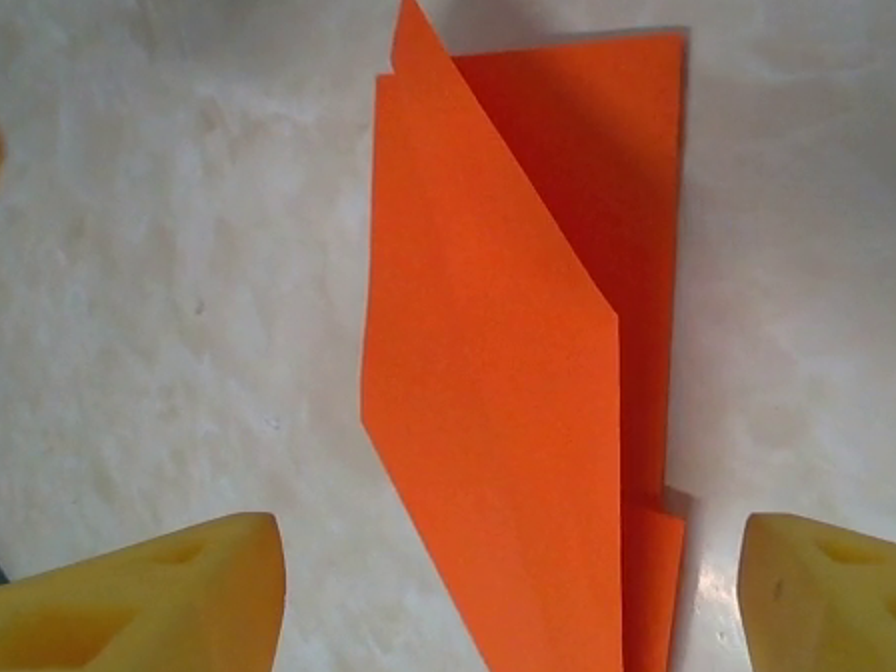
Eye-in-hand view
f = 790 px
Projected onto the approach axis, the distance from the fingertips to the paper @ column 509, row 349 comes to 7.9 cm.
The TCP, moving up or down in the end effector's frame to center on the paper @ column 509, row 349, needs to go 2.1 cm down.
